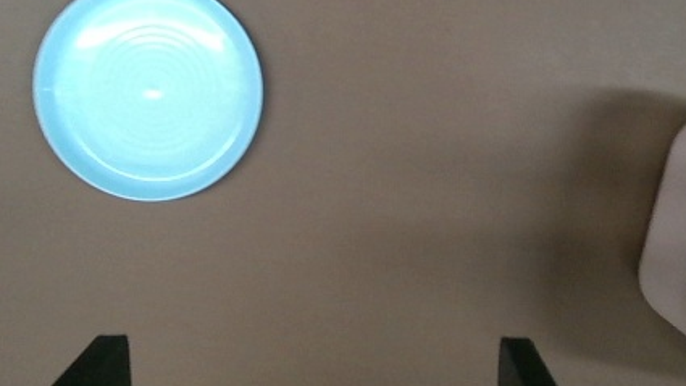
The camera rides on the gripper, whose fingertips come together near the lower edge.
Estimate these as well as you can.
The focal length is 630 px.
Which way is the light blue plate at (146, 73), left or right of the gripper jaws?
left
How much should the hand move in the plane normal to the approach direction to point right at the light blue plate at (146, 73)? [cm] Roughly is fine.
17 cm left and 8 cm up
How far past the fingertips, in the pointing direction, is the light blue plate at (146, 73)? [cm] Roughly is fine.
37 cm
